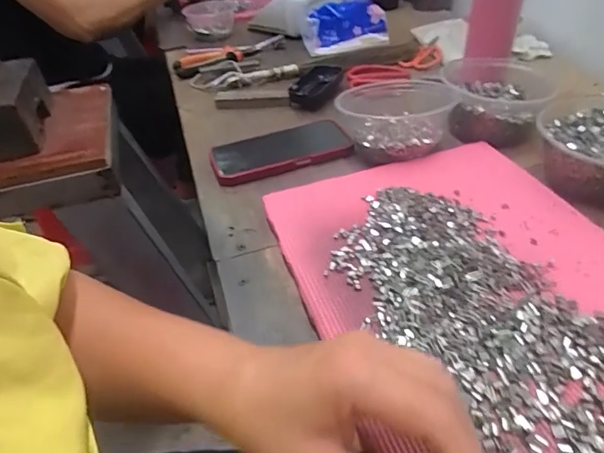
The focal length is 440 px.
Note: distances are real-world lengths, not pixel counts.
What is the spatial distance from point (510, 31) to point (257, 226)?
0.474m

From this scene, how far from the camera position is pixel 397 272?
35.6 centimetres

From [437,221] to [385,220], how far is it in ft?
0.153

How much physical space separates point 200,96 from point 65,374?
1.836ft

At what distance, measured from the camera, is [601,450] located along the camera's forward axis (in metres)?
0.242

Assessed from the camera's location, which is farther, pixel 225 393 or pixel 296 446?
pixel 225 393

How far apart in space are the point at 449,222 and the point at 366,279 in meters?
0.097

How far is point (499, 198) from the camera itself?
41.8 cm

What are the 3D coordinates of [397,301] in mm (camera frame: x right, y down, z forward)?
(73, 57, 334)

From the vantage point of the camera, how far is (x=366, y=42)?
2.674 ft

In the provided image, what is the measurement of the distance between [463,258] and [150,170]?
0.809 metres

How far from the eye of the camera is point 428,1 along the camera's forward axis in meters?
0.979

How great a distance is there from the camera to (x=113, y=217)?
0.719 m

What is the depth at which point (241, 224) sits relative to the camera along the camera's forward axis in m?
0.452

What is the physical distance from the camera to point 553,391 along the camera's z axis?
271 mm

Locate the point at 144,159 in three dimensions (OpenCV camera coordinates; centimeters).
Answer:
(-34.6, -14.7, 99.3)

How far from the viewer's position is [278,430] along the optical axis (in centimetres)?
19.6

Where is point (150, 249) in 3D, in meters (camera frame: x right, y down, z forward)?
(-0.255, 0.038, 0.754)

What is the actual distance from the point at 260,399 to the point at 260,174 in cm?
33.1

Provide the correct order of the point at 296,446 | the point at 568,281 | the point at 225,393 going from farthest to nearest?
the point at 568,281 > the point at 225,393 > the point at 296,446

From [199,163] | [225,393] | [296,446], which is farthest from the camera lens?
[199,163]

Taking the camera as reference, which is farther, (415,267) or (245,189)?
(245,189)

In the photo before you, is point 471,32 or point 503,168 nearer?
point 503,168
